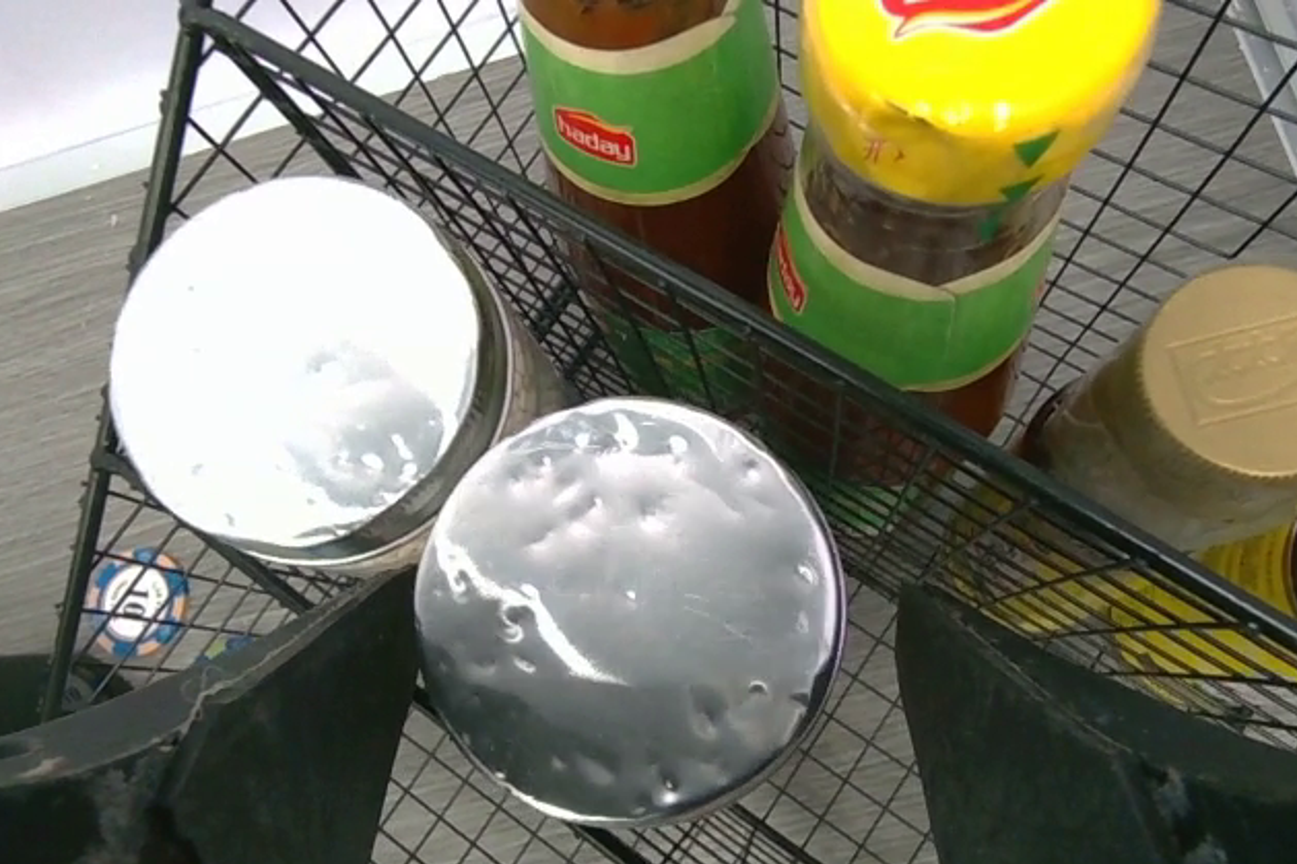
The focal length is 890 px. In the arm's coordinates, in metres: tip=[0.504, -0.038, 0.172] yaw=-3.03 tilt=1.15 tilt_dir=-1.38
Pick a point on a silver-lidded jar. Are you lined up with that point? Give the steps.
Silver-lidded jar: at (627, 592)
Where the gripper would land, going straight down: (654, 598)
Error right in the image ≈ 0.004 m
Error up in the image ≈ -0.004 m
Image right, in the arm's axes = (cos(yaw), sin(yaw)) = (cos(-3.03), sin(-3.03)) = (-0.994, -0.111)
Image up, in the arm's axes = (-sin(yaw), cos(yaw)) = (0.111, -0.994)
Move = error right × image right + error up × image up = 0.004 × (-0.994, -0.111) + (-0.004) × (0.111, -0.994) = (-0.004, 0.004) m
New position = tip + move = (0.504, -0.038) + (-0.004, 0.004) = (0.500, -0.034) m
Distance to move = √((-0.004)² + 0.004²) = 0.006 m
Lined up (within 0.02 m)? 0.006 < 0.02, so yes
